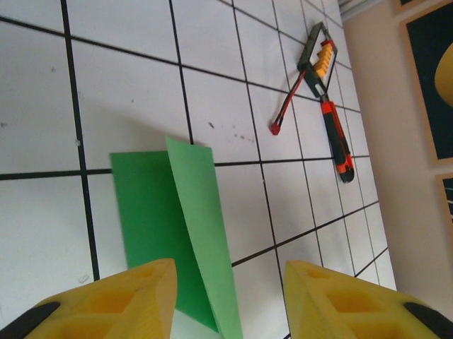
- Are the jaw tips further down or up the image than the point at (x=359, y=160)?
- down
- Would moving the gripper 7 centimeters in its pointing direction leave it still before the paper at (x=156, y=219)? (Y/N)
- Y
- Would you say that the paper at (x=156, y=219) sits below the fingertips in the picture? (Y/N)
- N
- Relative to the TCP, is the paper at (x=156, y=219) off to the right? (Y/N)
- N
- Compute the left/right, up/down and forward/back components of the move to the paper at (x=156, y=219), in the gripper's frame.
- 5.8 centimeters to the left, 6.2 centimeters down, 11.5 centimeters forward
